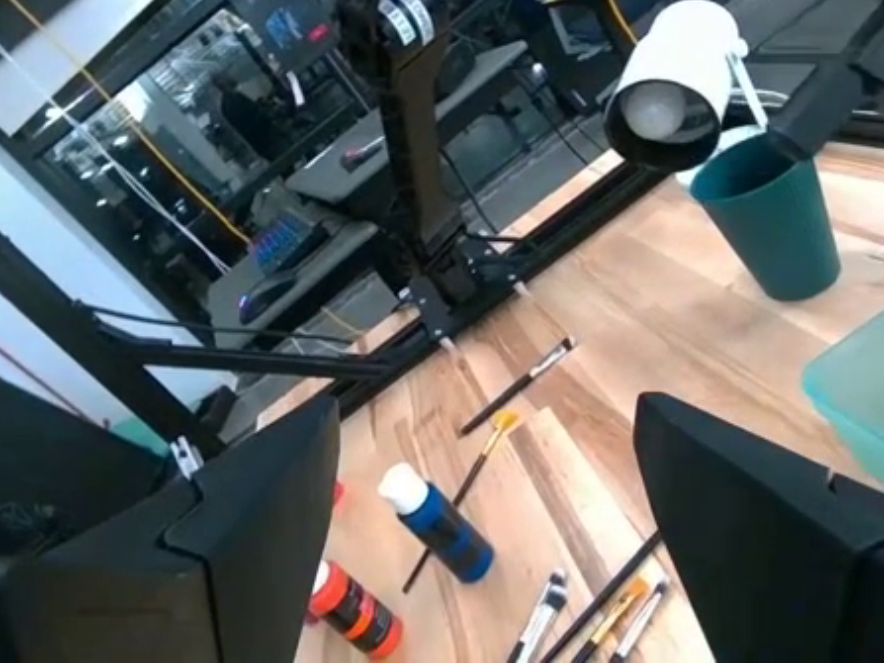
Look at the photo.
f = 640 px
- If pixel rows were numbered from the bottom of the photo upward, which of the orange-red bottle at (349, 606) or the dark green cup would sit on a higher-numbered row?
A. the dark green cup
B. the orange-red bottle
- A
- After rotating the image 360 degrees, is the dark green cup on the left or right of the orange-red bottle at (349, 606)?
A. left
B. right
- B
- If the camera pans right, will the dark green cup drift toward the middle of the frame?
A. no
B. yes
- B
